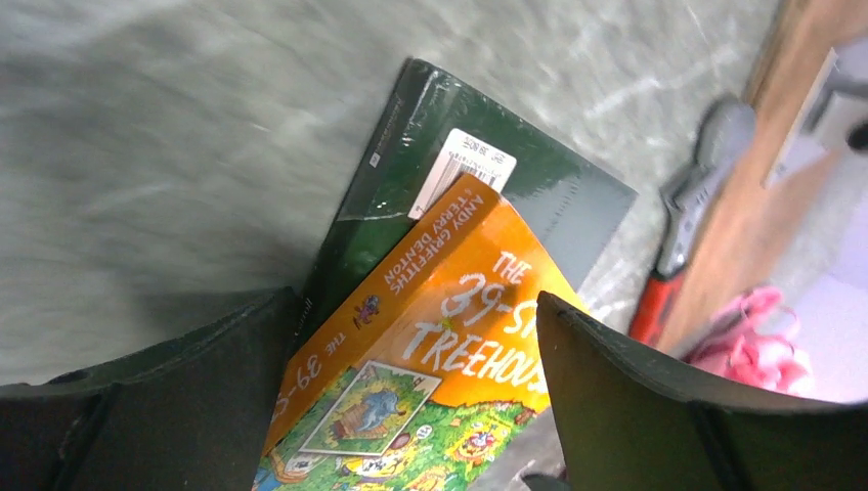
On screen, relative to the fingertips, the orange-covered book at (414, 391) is lower.
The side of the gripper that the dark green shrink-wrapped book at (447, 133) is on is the right.
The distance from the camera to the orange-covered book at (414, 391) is 15.6 cm.
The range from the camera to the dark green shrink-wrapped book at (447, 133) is 13.7 cm.
